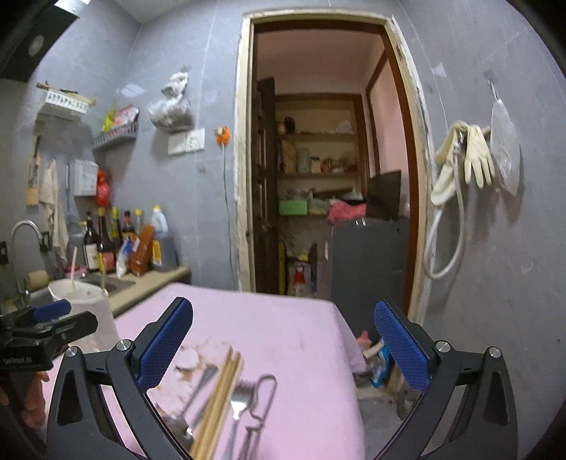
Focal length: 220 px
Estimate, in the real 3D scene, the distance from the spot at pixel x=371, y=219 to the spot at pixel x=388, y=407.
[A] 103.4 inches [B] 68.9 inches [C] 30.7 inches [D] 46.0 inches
D
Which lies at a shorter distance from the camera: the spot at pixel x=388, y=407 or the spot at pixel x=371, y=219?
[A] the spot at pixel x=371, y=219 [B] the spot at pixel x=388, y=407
B
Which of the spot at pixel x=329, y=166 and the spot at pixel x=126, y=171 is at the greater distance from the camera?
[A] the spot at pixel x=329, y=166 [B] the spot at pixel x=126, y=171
A
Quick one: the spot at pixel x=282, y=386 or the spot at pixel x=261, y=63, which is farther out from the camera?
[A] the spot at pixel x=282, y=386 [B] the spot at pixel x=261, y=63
B
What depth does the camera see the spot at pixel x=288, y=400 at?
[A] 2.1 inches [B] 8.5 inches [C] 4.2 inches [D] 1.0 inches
B
